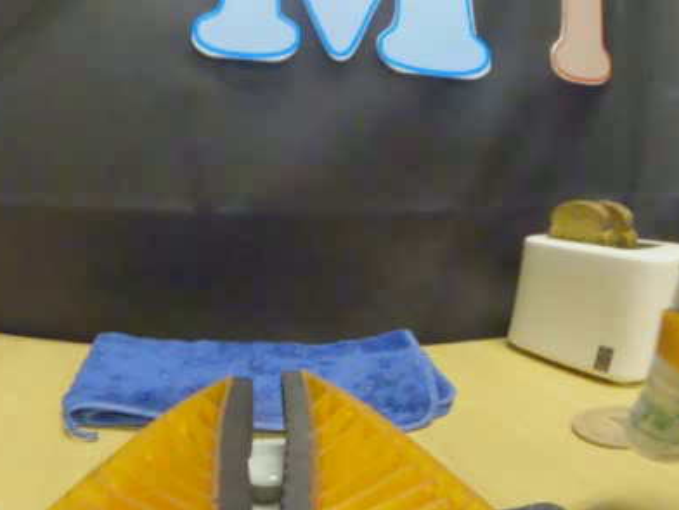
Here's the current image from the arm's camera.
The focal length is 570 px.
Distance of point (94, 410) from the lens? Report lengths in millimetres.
Approx. 430 millimetres.

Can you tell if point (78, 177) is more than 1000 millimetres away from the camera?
No.

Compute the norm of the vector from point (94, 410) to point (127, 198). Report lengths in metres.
Approx. 0.274 metres.

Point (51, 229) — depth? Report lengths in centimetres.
Approx. 56.3 centimetres.

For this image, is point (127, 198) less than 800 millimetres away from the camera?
Yes.

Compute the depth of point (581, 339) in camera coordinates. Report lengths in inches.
Approx. 24.5 inches.

